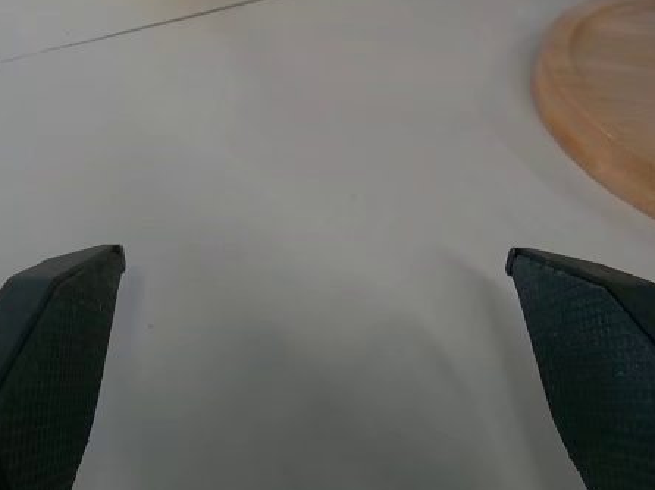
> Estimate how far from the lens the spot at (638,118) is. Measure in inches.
Roughly 6.5 inches.
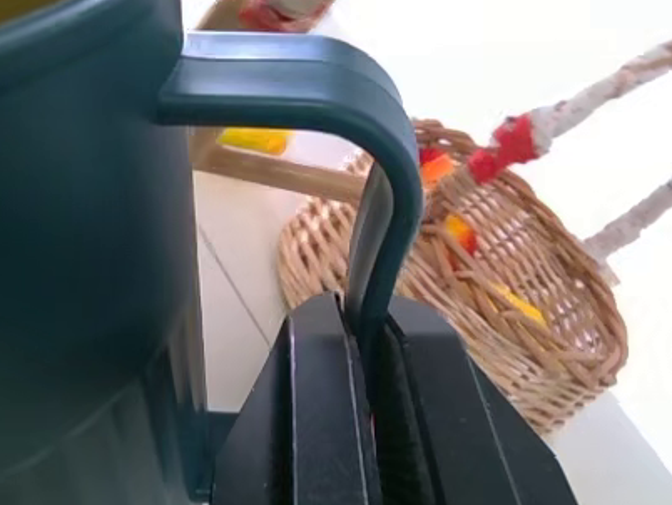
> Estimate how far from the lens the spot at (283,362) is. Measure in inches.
Roughly 3.0 inches.
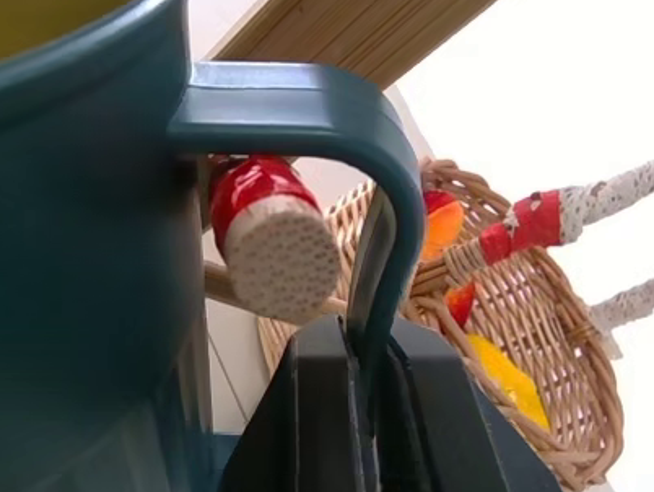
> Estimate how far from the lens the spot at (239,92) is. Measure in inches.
Roughly 2.8 inches.
